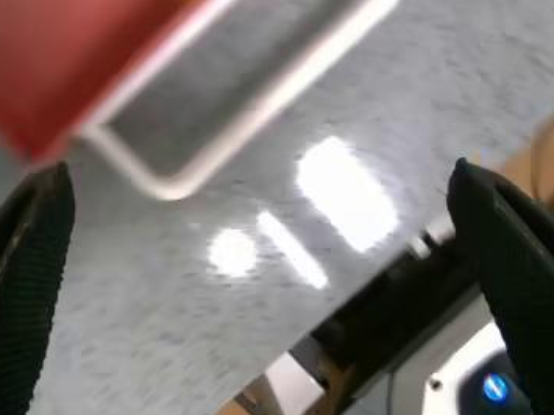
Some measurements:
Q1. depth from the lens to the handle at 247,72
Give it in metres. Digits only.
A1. 0.251

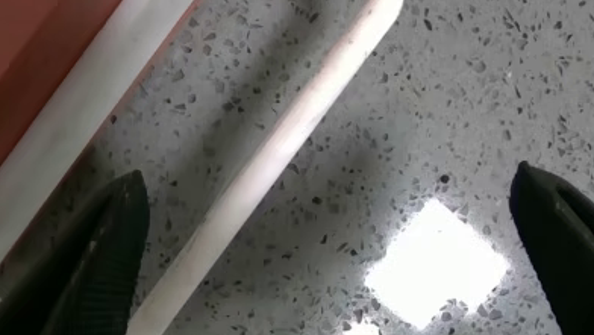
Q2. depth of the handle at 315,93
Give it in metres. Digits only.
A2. 0.130

